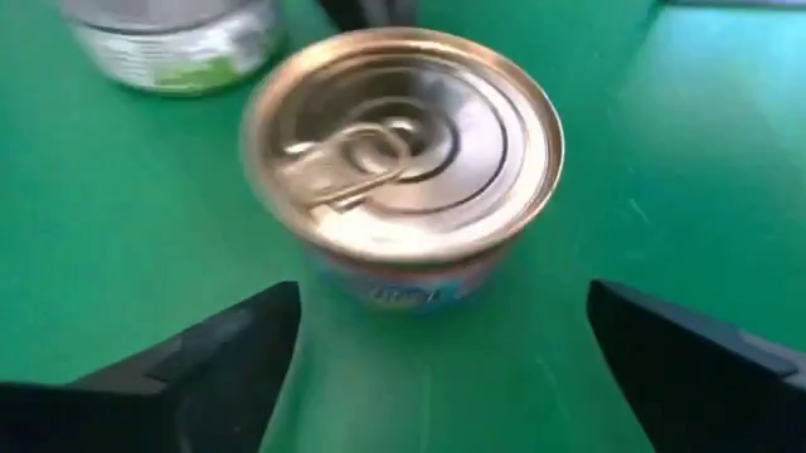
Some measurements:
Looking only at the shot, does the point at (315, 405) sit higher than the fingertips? no
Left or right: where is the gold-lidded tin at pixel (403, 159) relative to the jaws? left
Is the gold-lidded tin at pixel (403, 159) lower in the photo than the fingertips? no
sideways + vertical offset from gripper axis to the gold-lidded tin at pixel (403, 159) 1.2 cm left, then 3.4 cm up
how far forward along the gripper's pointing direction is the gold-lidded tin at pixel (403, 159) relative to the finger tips 1.3 cm
